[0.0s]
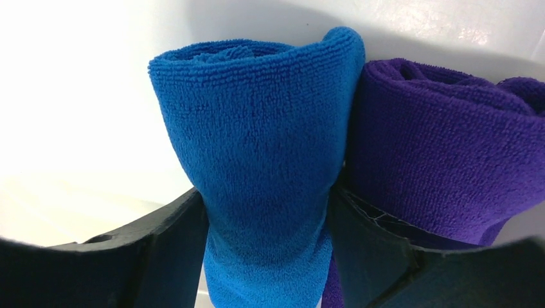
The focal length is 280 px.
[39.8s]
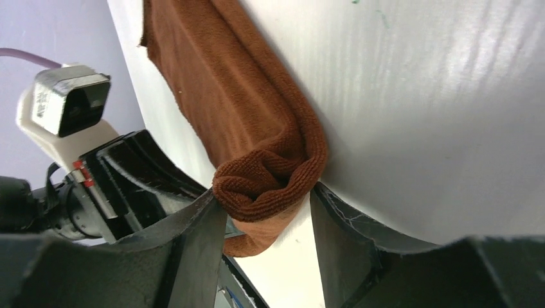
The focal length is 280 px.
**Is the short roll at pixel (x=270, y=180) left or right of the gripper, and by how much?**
0.1 cm to the right

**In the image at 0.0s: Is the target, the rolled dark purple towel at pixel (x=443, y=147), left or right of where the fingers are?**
right

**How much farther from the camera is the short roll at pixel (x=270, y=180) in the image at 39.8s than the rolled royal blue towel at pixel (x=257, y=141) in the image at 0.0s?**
4.4 cm

